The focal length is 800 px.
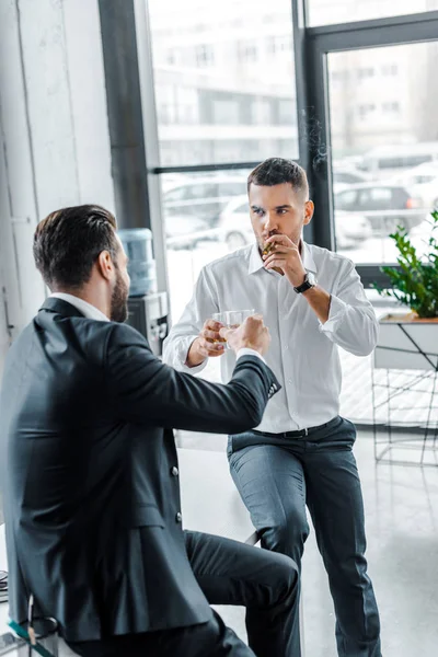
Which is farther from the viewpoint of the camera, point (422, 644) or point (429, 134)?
point (429, 134)

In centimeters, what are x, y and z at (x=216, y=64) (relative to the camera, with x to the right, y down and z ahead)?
(-1, -142, 430)

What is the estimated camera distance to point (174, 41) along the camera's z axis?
438 cm

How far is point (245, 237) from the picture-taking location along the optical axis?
4449 mm

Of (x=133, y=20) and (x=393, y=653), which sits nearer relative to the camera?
(x=393, y=653)

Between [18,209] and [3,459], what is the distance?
3.32m

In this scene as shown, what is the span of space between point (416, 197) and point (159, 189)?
1431 mm

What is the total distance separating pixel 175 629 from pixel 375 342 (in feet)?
3.77

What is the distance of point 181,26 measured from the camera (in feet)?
14.3

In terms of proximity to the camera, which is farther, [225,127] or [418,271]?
[225,127]

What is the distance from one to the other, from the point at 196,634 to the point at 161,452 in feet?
1.15

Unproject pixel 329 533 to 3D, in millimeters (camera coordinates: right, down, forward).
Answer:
(303, 566, 2207)

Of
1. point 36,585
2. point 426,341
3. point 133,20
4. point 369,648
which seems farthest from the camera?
point 133,20

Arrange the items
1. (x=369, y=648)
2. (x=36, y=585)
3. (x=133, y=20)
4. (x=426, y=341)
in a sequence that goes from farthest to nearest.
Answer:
(x=133, y=20) > (x=426, y=341) > (x=369, y=648) > (x=36, y=585)

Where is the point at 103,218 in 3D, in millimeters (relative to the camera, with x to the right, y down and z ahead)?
(-243, -231, 1682)

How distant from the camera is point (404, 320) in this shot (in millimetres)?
3674

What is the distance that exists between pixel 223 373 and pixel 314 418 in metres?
0.32

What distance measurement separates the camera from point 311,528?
11.4 feet

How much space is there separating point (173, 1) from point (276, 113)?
0.86m

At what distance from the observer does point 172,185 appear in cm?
453

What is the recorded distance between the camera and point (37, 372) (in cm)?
151

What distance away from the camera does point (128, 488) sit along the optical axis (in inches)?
59.0

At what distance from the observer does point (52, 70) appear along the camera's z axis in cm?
440
